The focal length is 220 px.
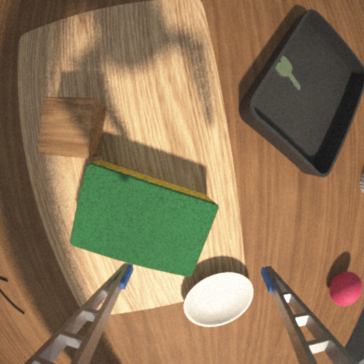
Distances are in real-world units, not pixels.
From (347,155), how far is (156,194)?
0.256 m

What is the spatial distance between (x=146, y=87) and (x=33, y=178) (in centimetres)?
14.1

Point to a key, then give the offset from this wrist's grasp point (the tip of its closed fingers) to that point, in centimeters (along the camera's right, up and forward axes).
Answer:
(286, 71), offset (10.5, 16.9, 8.5)

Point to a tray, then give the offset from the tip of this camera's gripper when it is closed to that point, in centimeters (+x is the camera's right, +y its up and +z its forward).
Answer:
[316, 100], offset (15.0, 14.6, 9.9)

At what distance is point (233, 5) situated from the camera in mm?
181

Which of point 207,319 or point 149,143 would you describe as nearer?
point 149,143

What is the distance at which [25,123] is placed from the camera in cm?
17.1

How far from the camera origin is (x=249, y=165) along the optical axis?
21.2 centimetres

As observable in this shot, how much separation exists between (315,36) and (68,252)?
15.33 inches

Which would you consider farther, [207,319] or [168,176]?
[207,319]

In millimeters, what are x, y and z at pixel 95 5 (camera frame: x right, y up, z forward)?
(-94, 183, 161)

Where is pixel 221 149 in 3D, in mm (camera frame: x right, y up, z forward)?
(37, 31, 205)

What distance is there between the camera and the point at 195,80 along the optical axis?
0.625 feet

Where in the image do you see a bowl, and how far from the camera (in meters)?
(218, 299), 0.229 meters

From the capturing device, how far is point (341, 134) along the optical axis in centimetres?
20.3

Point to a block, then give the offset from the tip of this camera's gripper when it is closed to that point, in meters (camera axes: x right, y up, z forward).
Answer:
(71, 126), offset (-0.088, 0.088, 0.030)

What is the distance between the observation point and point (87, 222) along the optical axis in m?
0.159

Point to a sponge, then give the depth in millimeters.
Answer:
[141,219], 166 millimeters

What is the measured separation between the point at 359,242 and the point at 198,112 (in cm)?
33.4

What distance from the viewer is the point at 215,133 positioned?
0.202 metres

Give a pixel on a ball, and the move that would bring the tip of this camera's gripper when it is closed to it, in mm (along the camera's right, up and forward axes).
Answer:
(345,288), offset (229, -109, 114)

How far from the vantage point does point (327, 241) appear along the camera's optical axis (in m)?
0.250

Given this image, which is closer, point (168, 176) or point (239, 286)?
point (168, 176)
